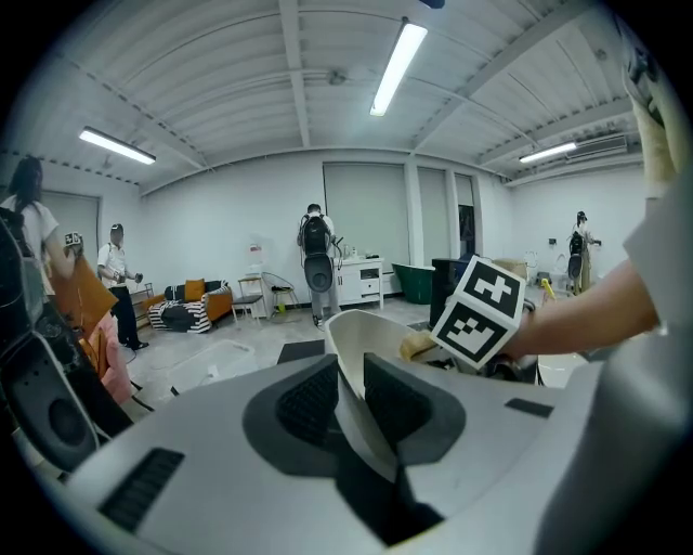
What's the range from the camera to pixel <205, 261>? Maybe 233.9 centimetres.
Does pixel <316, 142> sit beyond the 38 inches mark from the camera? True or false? true
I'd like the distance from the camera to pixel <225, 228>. Pixel <225, 228> sits about 232.8 centimetres away.
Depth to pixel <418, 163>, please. 264.1 centimetres from the camera.
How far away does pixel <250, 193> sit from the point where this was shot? Approximately 232.0 centimetres.
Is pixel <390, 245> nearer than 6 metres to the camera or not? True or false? true
